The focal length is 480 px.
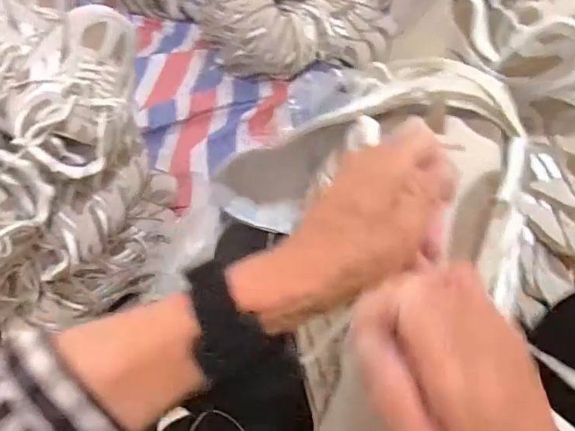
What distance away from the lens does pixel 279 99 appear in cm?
137.8

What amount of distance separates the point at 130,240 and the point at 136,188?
0.12m

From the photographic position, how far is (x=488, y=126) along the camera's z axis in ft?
1.10

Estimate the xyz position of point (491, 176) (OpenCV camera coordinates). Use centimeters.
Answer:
(13.2, -2.6, 31.3)

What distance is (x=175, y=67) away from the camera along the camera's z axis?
1494 mm

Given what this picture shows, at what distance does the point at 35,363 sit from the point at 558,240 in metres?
0.48

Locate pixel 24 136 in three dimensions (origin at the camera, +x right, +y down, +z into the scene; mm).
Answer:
(-354, -106, 626)

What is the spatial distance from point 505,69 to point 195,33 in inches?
54.19

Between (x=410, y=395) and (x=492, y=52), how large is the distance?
322mm

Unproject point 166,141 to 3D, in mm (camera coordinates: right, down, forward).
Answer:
(-337, -206, 1303)

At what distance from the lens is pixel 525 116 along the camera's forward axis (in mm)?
434

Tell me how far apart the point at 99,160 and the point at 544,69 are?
22.45 inches

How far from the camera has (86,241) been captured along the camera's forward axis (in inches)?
28.71

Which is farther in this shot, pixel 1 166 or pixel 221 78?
pixel 221 78

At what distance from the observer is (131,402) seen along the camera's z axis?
0.711 ft

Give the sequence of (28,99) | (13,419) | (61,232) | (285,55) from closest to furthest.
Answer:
(13,419)
(28,99)
(61,232)
(285,55)

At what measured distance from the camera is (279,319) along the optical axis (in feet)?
0.77

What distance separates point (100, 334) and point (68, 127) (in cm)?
50.7

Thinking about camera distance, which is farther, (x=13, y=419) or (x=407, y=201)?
(x=407, y=201)

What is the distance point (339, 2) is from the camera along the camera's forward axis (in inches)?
52.65

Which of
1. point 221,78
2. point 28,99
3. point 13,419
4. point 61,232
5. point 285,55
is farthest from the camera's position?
point 221,78

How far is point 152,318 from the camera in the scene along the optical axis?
22.0 centimetres

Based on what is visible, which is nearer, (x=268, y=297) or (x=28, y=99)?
(x=268, y=297)
